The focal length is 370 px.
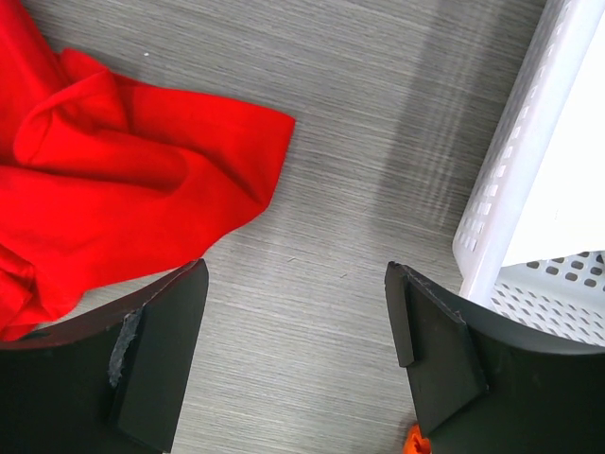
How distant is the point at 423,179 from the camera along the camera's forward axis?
0.840 feet

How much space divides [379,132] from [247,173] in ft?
0.304

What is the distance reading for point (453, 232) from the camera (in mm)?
264

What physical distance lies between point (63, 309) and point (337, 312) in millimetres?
183

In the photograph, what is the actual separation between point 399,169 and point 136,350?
0.208 metres

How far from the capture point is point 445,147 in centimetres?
25.3

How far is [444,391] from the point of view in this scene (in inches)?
3.71

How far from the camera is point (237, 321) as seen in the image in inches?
10.57

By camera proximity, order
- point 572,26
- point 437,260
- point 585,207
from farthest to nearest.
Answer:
point 437,260 → point 585,207 → point 572,26

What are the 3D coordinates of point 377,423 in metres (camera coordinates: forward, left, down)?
(0.288, -0.058, 0.154)

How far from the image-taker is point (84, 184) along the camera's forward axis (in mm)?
205

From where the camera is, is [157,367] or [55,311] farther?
[55,311]

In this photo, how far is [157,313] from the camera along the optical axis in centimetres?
10.0

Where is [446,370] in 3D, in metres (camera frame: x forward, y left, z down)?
(0.093, -0.036, 0.036)

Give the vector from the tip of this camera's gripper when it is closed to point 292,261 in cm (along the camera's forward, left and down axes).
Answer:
(11.3, 0.5, 0.7)

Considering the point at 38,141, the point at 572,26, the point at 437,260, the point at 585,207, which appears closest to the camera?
the point at 572,26

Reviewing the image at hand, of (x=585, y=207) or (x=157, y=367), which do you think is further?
(x=585, y=207)

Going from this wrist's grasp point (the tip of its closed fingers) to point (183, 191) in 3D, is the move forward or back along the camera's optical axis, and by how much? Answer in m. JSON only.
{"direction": "forward", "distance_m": 0.061}

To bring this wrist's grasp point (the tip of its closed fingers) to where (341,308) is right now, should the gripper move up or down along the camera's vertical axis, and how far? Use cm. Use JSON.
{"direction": "down", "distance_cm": 4.2}

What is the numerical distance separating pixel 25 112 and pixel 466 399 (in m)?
0.267

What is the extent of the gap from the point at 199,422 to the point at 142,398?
0.221 metres

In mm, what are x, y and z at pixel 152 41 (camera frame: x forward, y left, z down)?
(233, 96, -118)

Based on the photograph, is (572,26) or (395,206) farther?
(395,206)

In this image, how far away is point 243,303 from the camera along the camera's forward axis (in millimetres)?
266

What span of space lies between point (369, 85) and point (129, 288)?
0.217 metres

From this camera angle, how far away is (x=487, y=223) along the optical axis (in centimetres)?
16.0

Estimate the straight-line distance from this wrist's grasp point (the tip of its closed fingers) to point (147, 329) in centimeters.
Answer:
6.7
